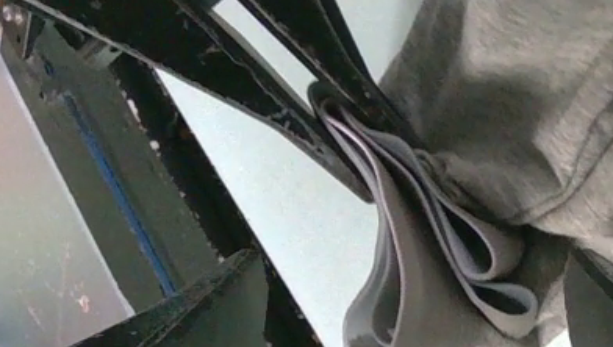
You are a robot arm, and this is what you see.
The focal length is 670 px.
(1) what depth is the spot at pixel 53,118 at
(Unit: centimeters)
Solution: Approx. 47 centimeters.
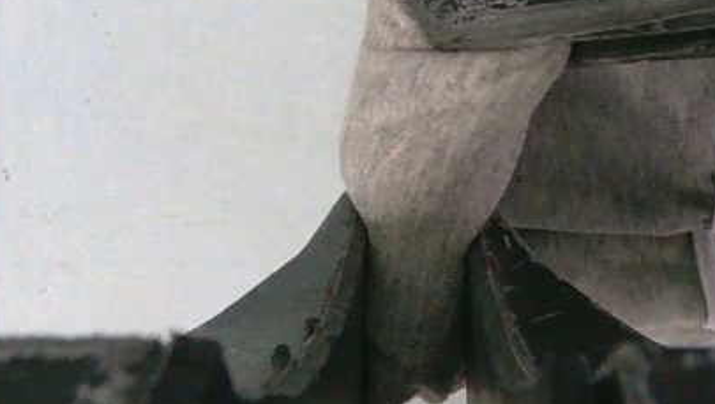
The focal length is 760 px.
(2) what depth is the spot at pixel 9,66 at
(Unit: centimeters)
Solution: Approx. 18 centimeters.
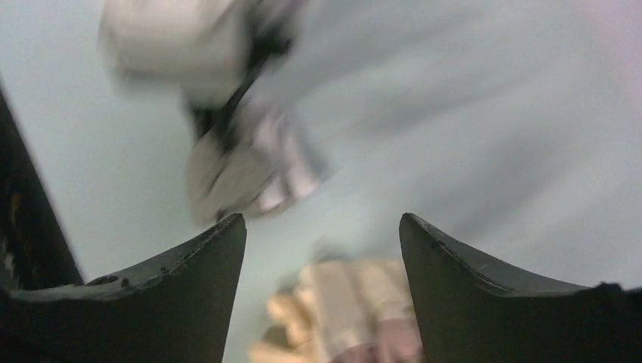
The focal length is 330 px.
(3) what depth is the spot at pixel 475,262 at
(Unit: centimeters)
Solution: Approx. 9 centimeters.
